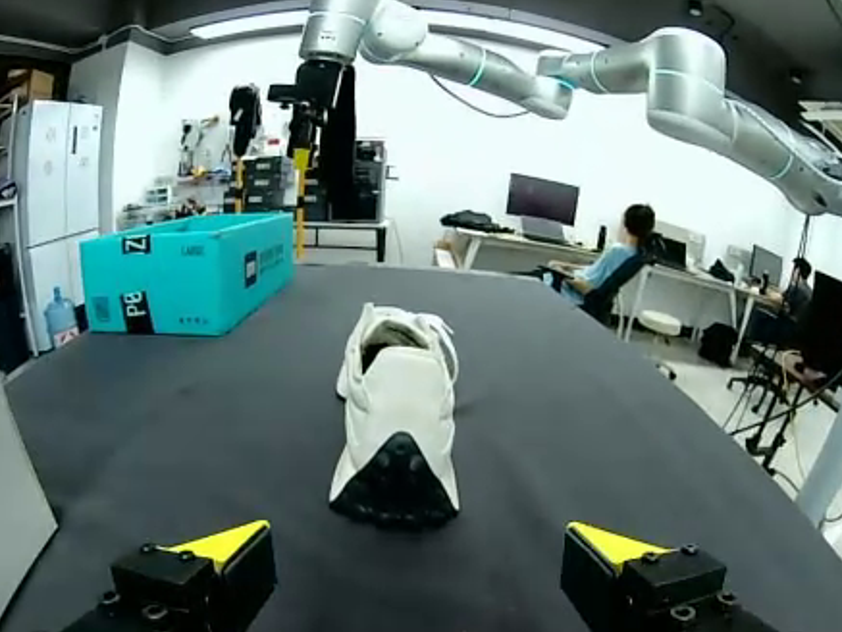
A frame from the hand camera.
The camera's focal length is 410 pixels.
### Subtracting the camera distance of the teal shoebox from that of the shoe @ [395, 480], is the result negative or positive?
negative

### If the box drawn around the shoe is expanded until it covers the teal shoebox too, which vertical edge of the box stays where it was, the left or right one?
right

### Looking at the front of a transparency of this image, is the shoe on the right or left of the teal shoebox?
right

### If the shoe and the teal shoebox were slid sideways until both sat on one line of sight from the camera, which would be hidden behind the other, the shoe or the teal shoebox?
the teal shoebox

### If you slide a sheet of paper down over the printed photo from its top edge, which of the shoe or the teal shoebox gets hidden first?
the teal shoebox

